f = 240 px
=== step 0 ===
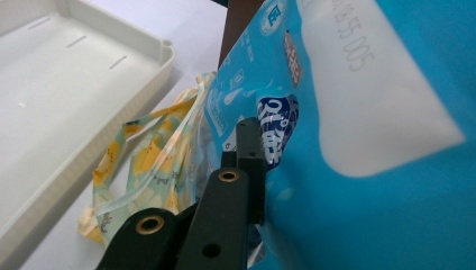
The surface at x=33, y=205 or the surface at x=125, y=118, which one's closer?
The surface at x=33, y=205.
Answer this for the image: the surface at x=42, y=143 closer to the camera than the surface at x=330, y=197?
No.
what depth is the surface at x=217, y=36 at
44.6 centimetres.
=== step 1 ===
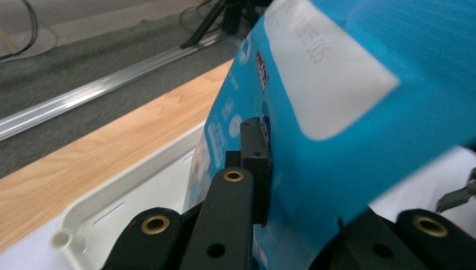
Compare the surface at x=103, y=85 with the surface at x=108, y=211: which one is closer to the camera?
The surface at x=108, y=211.
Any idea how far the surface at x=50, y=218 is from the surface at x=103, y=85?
103.8 centimetres.
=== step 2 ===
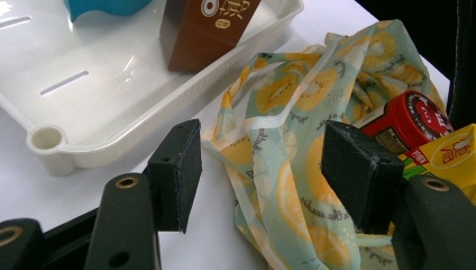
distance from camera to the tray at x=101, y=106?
18.0 centimetres.
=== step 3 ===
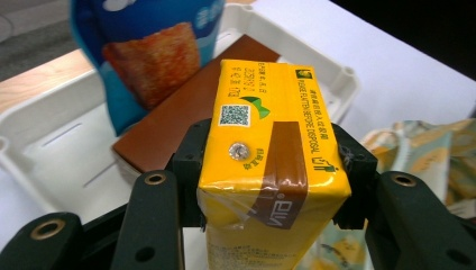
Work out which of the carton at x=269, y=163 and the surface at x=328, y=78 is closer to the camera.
The carton at x=269, y=163.
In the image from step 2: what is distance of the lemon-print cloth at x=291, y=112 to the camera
18.8 centimetres.
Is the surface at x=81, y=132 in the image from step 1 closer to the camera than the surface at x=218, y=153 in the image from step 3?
No.
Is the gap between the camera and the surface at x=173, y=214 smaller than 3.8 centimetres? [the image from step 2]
No.
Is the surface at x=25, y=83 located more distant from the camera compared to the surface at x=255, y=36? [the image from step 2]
No.
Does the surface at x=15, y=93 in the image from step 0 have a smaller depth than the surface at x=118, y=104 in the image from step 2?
No.
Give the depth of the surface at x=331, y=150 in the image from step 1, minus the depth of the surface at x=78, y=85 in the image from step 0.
-23.3 centimetres.
